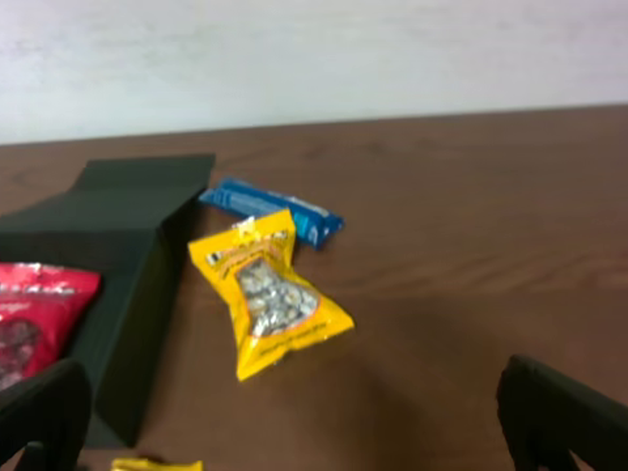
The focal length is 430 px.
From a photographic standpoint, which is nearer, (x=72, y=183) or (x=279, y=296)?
(x=279, y=296)

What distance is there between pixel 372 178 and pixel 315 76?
0.187 m

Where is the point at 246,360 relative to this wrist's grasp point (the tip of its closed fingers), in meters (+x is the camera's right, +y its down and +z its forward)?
(-0.053, 0.073, 0.267)

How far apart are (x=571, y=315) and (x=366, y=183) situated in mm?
270

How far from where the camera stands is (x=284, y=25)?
1.901 ft

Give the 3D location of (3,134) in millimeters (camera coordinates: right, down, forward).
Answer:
(-526, -172, 683)

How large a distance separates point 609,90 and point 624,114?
0.042 metres

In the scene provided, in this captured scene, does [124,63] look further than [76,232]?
Yes

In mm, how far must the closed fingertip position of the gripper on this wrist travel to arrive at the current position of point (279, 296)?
297

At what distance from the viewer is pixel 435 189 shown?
1.792 ft

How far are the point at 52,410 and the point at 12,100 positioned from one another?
0.752 metres

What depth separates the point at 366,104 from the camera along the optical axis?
66.1 centimetres

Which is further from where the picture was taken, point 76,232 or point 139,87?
point 139,87

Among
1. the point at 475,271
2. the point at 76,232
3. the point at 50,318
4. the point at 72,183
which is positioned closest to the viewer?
the point at 50,318

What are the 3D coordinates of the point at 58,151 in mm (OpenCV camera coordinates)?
(-411, -136, 656)

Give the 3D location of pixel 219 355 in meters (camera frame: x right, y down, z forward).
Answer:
(-0.088, 0.111, 0.388)

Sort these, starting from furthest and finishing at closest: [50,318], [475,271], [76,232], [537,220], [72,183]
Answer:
[72,183] → [537,220] → [475,271] → [76,232] → [50,318]

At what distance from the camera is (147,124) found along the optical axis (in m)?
0.679

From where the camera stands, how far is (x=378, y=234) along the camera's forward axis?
493 mm

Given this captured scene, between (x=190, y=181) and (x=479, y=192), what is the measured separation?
379 mm

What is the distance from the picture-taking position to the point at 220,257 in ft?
1.396

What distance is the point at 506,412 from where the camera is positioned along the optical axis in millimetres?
94

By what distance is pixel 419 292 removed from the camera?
17.00 inches

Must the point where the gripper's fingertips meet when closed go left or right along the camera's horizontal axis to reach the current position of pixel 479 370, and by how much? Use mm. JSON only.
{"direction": "right", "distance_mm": 146}

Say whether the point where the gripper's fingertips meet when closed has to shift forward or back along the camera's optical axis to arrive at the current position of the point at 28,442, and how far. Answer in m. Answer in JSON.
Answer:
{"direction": "back", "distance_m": 0.022}

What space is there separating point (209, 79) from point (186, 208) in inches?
8.87

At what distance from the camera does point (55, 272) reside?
1.404 ft
